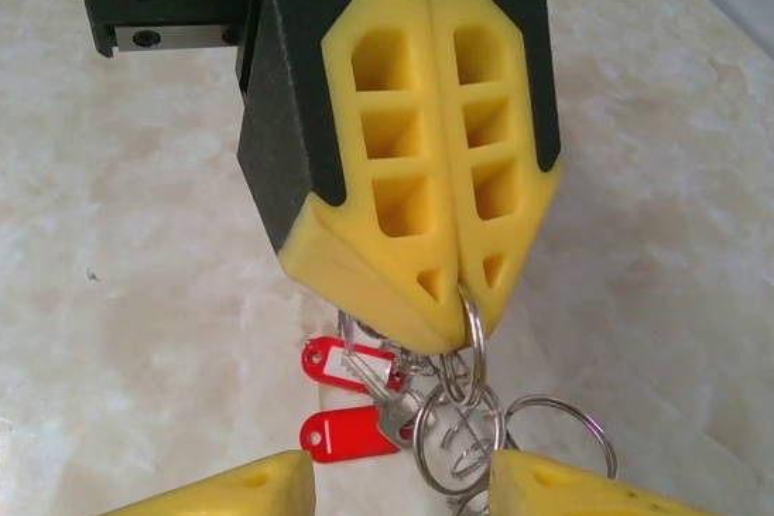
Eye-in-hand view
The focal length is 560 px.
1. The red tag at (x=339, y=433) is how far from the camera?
Roughly 23.9 cm from the viewpoint.
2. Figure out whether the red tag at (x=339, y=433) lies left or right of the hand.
Left.
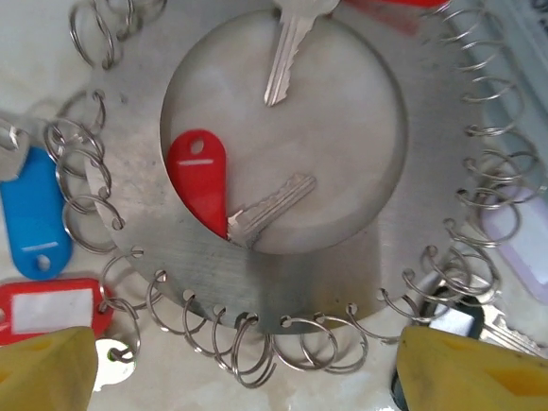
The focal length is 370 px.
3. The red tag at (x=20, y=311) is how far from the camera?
Roughly 13.5 cm from the viewpoint.
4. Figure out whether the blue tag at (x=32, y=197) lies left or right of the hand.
Left.
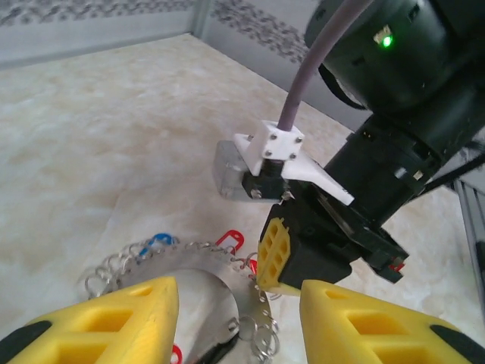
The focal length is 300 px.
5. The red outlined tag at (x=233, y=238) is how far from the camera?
Roughly 33.3 cm from the viewpoint.
